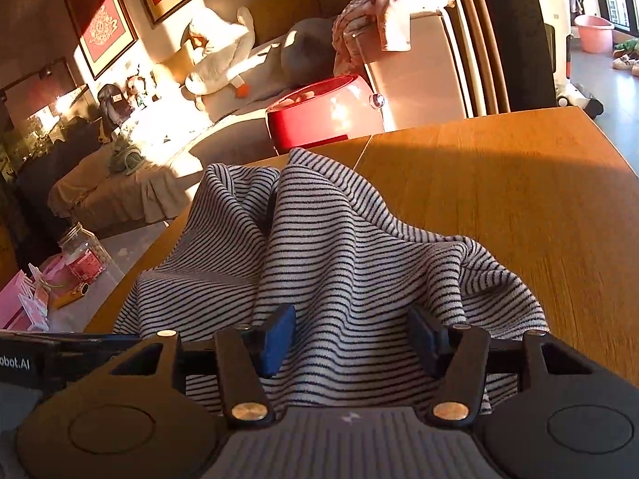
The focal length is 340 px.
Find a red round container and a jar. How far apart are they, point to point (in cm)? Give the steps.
Red round container: pixel (335, 109), depth ≈ 65.1 cm
Jar: pixel (85, 258), depth ≈ 66.6 cm
Difference across the image ≈ 70.6 cm
Depth difference = 66.6 - 65.1 = 1.5 cm
Total distance = sqrt(difference across the image^2 + depth difference^2) = sqrt(70.6^2 + 1.5^2) = 70.6 cm
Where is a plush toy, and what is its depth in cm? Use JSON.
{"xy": [223, 45], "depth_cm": 152.1}
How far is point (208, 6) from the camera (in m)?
1.539
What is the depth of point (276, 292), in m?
0.148
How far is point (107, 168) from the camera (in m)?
1.861
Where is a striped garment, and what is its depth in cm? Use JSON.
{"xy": [329, 251], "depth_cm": 15.9}
